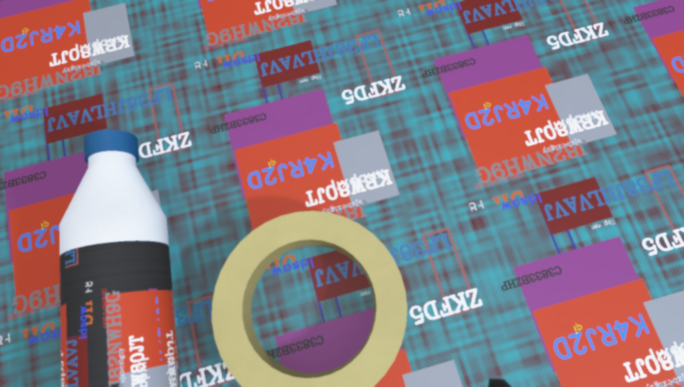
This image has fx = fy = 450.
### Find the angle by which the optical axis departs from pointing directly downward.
16°.

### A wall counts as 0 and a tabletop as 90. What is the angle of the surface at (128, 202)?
43°.

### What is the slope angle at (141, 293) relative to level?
49°.

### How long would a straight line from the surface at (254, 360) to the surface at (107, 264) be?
9.3 cm.

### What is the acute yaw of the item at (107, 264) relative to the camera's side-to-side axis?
79°.

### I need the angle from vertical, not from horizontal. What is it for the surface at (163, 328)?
17°.

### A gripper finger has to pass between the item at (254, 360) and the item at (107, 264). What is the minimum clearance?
2.1 cm.

